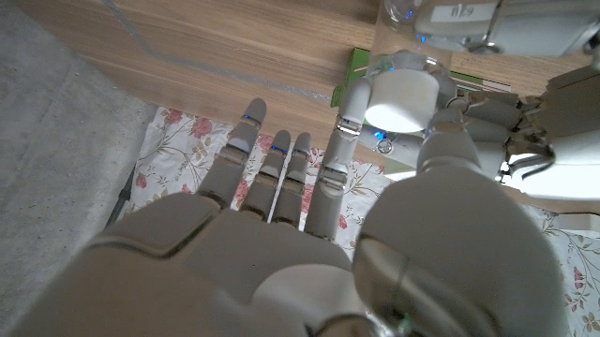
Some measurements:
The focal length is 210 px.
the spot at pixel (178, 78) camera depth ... 435 millimetres
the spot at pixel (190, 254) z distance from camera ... 57 millimetres
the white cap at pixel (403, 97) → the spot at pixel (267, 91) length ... 323 millimetres
